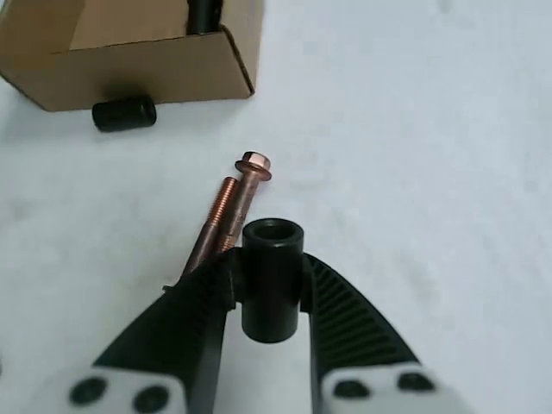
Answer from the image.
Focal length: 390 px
Q: Express, in the camera's frame, the shift needed to bring the loose sleeve seen at (125, 114) to the location of the black sleeve seen at (272, 258): left/right, up/down, forward/back.
[a] left by 93 millimeters; down by 73 millimeters; back by 115 millimeters [b] left by 93 millimeters; up by 73 millimeters; back by 115 millimeters [c] right by 93 millimeters; up by 73 millimeters; back by 115 millimeters [d] right by 93 millimeters; down by 73 millimeters; back by 115 millimeters
A: [d]
Q: Please say whether the black sleeve seen at (272, 258) is too wide for gripper fingers that open to 30 millimeters.
[a] No [b] Yes
A: [a]
